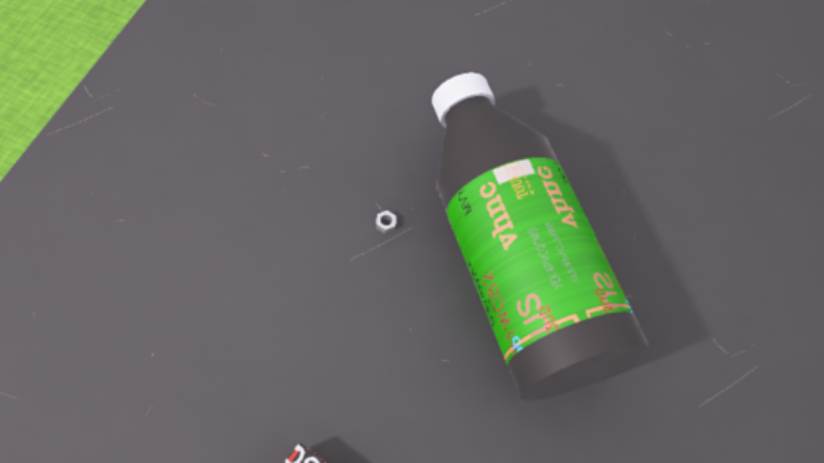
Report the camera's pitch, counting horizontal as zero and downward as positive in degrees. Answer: 63°
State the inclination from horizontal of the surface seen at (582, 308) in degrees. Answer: 1°
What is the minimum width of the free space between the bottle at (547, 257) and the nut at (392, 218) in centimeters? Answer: 2.5 cm
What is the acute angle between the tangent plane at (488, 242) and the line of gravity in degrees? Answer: 38°
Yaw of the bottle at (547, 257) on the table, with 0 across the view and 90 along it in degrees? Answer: 71°
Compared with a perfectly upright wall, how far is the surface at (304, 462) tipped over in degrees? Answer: 90°
